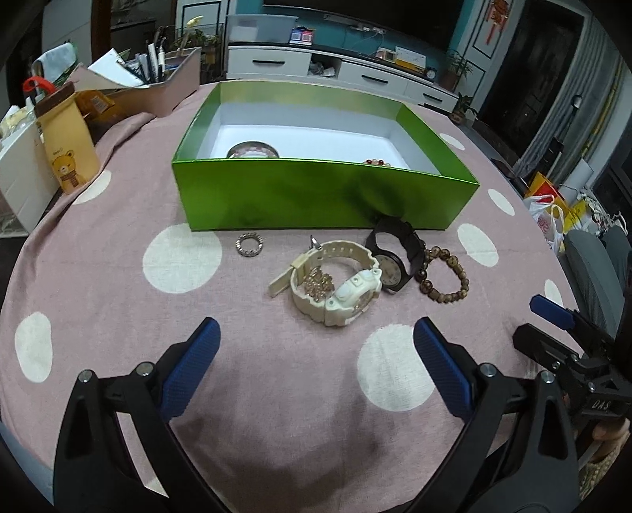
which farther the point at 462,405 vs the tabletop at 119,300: the tabletop at 119,300
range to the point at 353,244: 186 mm
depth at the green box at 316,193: 184 mm
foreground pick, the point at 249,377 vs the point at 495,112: the point at 249,377
